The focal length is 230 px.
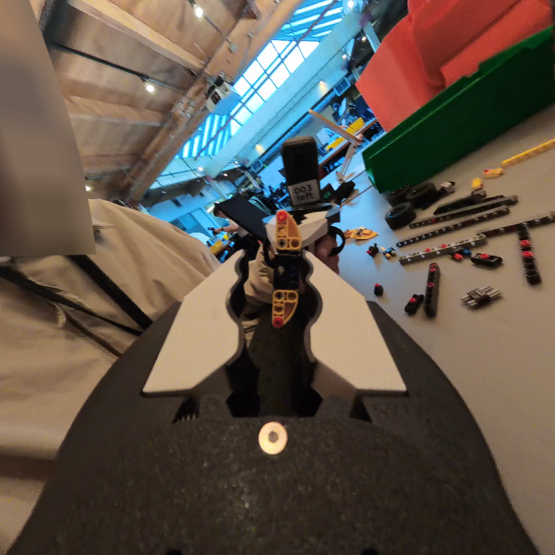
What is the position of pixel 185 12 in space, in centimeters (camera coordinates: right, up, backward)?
(-127.6, 366.9, -322.8)

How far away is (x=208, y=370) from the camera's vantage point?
0.068 m

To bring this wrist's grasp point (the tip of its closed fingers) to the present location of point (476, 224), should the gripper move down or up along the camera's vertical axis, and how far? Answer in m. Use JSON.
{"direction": "up", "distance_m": 0.046}

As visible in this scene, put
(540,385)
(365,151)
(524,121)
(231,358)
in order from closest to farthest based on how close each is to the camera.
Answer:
(231,358) < (540,385) < (524,121) < (365,151)

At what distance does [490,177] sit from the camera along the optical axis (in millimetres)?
322

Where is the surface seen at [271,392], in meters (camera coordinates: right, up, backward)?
(-0.006, -0.117, -0.238)

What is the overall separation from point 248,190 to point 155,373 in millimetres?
4936

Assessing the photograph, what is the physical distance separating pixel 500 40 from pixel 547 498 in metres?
0.804

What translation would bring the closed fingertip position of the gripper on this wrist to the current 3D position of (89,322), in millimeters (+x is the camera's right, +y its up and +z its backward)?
(-219, -68, -120)

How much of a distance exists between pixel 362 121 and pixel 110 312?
142.67 inches

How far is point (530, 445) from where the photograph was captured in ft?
0.378

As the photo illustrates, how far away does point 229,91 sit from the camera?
4.213 meters

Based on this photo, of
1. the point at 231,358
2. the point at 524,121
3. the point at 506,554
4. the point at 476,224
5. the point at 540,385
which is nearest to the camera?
the point at 506,554

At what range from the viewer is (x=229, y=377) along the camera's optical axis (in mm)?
70

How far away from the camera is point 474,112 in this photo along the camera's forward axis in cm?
39.3

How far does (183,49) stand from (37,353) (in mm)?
5226

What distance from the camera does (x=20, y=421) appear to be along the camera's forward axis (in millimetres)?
185

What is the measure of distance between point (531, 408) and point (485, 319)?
69mm

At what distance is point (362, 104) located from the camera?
14.472 ft

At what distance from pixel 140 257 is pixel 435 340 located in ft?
1.246

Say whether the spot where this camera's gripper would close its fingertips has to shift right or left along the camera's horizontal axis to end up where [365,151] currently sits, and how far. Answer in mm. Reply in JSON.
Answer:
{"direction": "right", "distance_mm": 239}

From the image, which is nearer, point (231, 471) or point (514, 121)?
point (231, 471)

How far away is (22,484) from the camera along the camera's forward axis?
0.171 meters

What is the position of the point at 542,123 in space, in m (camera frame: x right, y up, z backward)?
(0.397, 0.230, -0.349)

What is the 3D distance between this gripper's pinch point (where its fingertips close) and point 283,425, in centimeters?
11.1

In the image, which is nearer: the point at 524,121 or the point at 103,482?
the point at 103,482

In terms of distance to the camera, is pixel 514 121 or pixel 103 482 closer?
pixel 103 482
